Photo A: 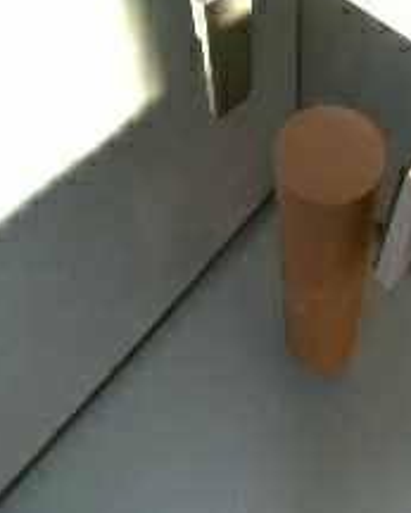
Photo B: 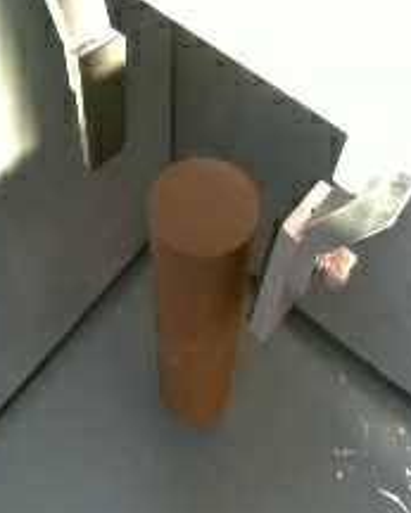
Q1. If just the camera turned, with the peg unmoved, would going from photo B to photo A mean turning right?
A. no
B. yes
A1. A

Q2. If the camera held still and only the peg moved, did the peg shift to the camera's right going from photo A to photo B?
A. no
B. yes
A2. A

